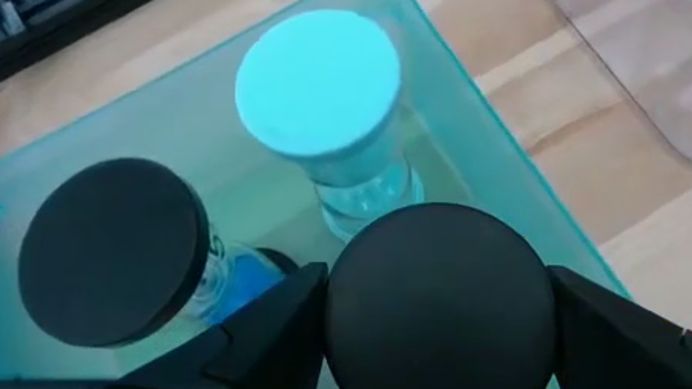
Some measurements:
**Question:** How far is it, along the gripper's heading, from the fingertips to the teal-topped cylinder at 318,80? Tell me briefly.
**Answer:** Around 0.034 m forward.

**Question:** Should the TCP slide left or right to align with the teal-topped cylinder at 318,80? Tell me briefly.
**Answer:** Going by the photo, left.

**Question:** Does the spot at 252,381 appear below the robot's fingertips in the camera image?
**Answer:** Yes.

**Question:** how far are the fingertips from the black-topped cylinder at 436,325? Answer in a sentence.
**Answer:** I estimate 0.021 m.

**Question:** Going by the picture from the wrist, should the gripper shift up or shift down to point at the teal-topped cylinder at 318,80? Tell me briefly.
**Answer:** Up, toward the teal-topped cylinder at 318,80.

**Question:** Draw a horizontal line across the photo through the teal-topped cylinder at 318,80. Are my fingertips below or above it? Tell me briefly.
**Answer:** In the photo, the fingertips are below the teal-topped cylinder at 318,80.

